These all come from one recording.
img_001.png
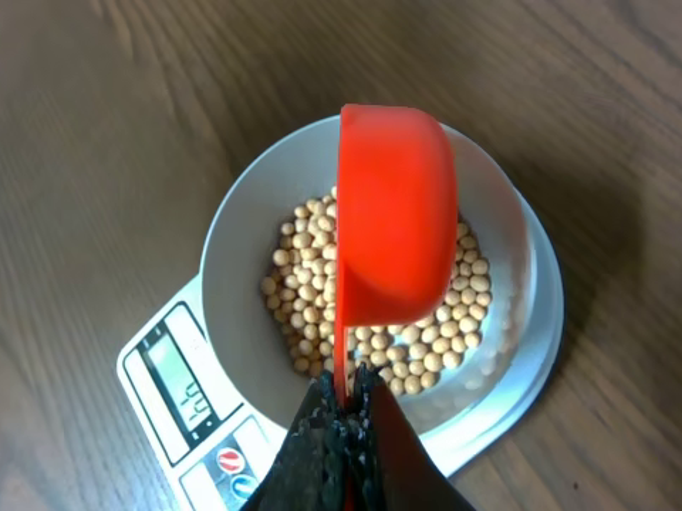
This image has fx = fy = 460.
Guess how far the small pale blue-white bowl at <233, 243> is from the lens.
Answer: around 7.4 in
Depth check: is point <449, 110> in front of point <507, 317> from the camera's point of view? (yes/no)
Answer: no
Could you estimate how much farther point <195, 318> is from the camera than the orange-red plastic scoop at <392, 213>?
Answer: around 5.5 in
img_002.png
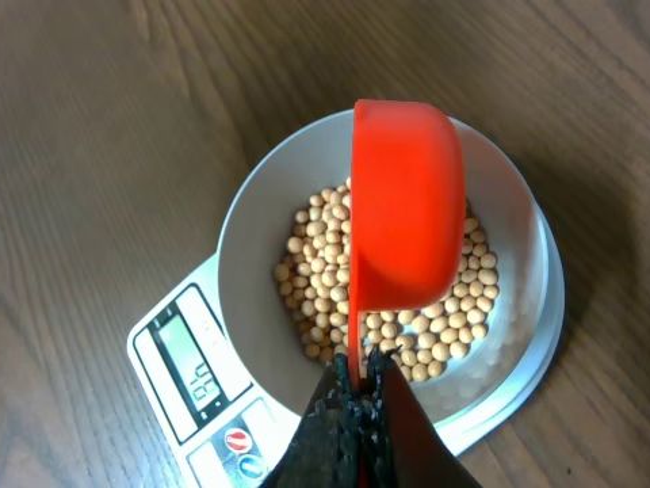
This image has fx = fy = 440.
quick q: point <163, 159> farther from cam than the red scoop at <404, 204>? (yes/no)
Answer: yes
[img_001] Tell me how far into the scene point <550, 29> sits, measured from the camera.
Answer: around 9.9 in
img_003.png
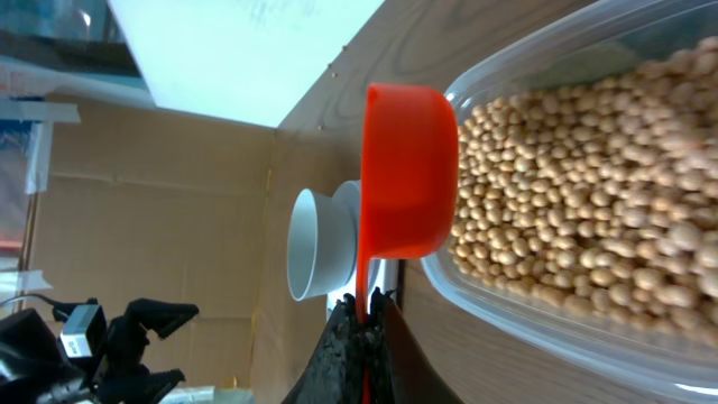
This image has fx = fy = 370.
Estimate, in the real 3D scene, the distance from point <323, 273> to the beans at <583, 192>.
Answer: around 9.8 in
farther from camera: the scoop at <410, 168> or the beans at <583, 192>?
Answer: the beans
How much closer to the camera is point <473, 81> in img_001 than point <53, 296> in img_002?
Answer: 2.0 in
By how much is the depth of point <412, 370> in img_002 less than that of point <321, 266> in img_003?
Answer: 6.5 in
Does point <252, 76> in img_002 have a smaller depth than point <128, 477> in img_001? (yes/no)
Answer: no
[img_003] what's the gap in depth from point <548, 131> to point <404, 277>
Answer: around 7.5 in
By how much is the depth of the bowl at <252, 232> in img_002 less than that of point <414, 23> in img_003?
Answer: 8.0 in
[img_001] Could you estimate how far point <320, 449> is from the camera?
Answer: around 2.8 in
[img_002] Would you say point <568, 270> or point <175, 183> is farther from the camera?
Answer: point <175, 183>
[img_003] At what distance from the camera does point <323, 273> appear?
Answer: around 13.7 in
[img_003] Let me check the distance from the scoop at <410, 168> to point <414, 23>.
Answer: around 13.7 in
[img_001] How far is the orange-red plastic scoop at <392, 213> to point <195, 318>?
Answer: around 6.8 in
